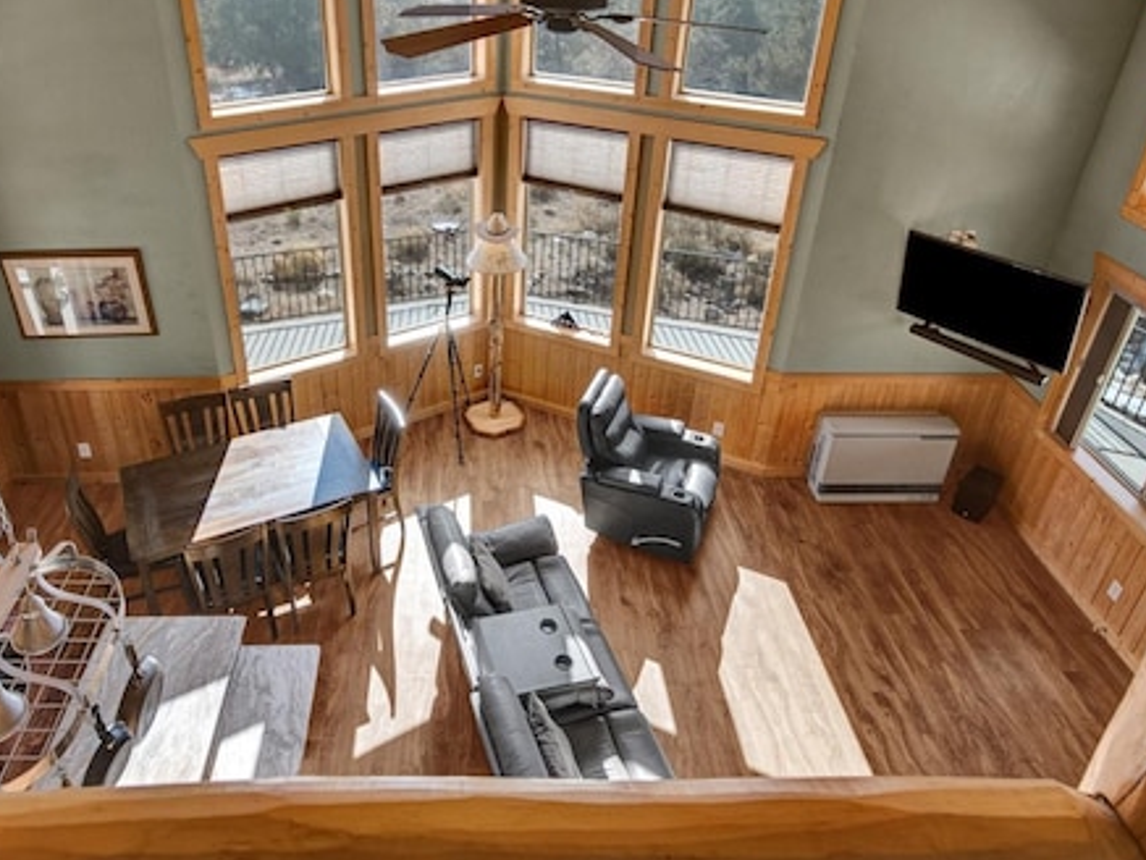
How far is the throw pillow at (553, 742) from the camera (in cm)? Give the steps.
Opposite edges: (534, 694), (567, 779)
True size ≈ 40.7 cm
Apparent size = √((567 - 534)² + (779 - 694)²) = 91 px
Focal length ≈ 850 px
Depth = focal length · true size / apparent size = 850 · 40.7 / 91 = 380.2 cm
